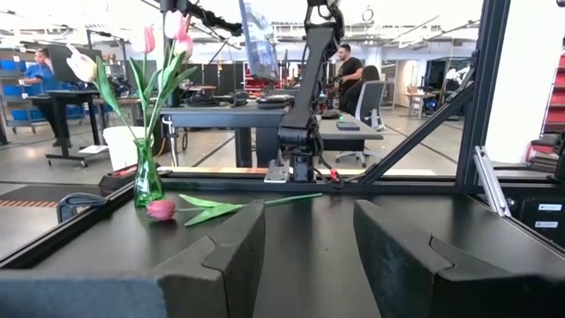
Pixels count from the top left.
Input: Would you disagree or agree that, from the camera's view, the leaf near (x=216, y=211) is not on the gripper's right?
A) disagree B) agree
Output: B
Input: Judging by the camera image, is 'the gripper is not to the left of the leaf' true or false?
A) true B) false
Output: A
